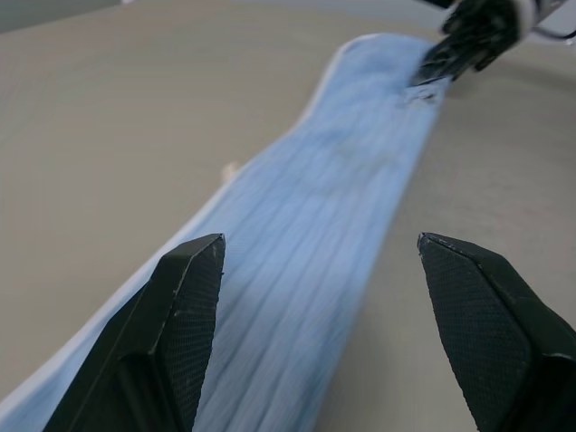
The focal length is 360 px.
In camera coordinates, the point at (x=245, y=410) has a depth of 138 millimeters.
Relative to the camera, the point at (x=556, y=252) sits at a depth of 224 millimeters.
Measured from the camera, the closer of the point at (x=499, y=308) and the point at (x=318, y=339) is the point at (x=499, y=308).
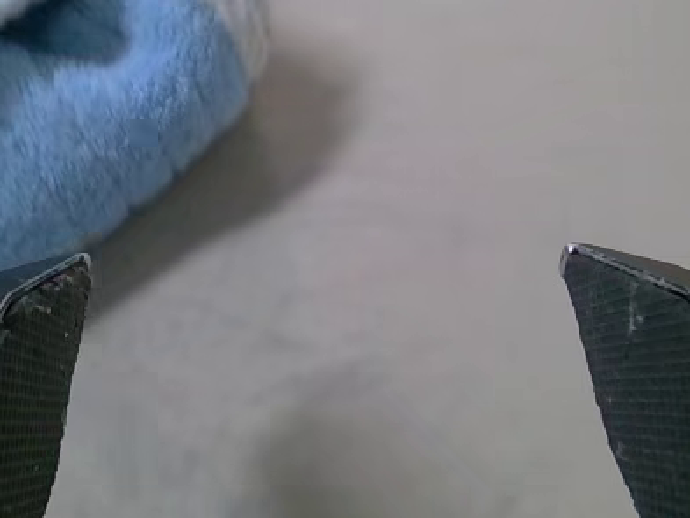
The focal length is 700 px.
In camera coordinates, the point at (x=171, y=318) has a depth of 145 millimeters.
Relative to the camera, the point at (x=381, y=213) sits at a depth of 158 millimeters.
Measured from the camera, the closer of the point at (x=636, y=469) and the point at (x=450, y=404) is the point at (x=636, y=469).
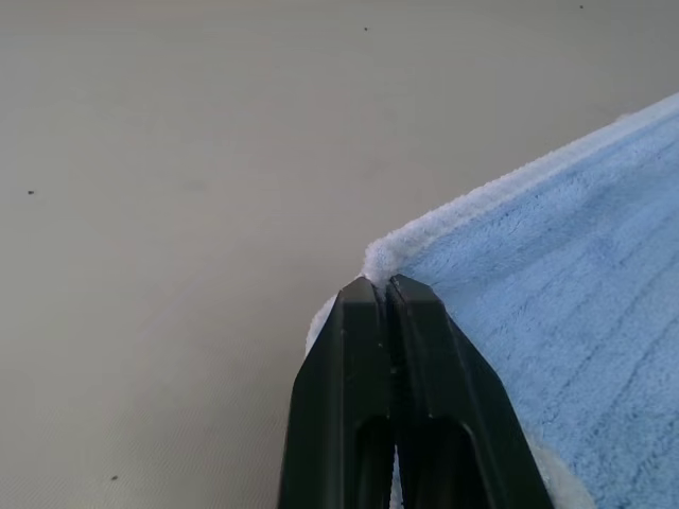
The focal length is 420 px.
In camera coordinates, the point at (x=343, y=306) has a depth of 78 millimeters.
Relative to the camera, the point at (x=606, y=402) sits at a depth of 105 millimeters.
Measured from the camera, the closer of the point at (x=576, y=387) and the point at (x=420, y=337) is the point at (x=420, y=337).
